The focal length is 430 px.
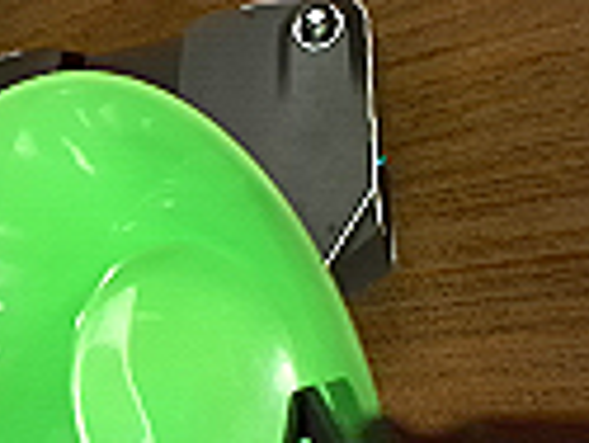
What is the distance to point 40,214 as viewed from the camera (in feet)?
0.574

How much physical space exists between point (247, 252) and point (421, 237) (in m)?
0.432

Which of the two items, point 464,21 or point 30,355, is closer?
point 30,355

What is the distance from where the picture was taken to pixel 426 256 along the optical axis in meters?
0.560

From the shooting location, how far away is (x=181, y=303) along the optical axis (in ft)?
0.585

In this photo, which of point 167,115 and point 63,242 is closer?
point 167,115

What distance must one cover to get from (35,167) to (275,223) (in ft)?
0.362

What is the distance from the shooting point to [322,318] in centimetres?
13.5

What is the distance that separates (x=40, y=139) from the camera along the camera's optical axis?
16.2 cm

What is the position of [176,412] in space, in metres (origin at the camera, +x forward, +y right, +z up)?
(0.171, -0.048, -0.079)

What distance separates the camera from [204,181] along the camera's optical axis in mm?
151

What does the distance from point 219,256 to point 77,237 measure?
0.214ft

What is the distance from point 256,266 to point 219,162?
43 millimetres

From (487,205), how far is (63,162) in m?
0.541

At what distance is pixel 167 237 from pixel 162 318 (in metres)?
0.035

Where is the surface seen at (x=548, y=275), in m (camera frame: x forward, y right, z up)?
(0.624, 0.352, -0.076)

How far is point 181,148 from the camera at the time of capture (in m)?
0.147

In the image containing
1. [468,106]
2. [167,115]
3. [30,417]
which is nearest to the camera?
[167,115]

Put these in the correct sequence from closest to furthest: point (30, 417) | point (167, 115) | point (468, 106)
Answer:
point (167, 115) < point (30, 417) < point (468, 106)

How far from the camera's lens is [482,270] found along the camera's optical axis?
593 mm

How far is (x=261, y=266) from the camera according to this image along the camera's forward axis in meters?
0.157

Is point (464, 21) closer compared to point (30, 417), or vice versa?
point (30, 417)

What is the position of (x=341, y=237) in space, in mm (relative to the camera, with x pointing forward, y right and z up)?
(444, 48, -17)
